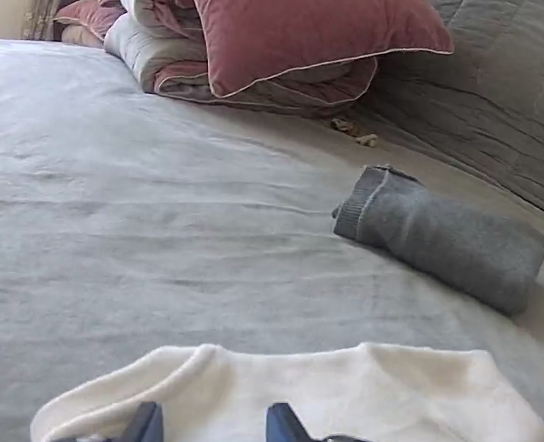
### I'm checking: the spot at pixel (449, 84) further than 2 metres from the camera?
no

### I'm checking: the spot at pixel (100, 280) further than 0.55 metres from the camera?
no

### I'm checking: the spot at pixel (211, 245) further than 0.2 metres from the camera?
yes

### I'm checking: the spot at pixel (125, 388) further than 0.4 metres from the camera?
no

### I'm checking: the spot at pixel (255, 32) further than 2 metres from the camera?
no

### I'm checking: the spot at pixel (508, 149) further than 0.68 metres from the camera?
yes

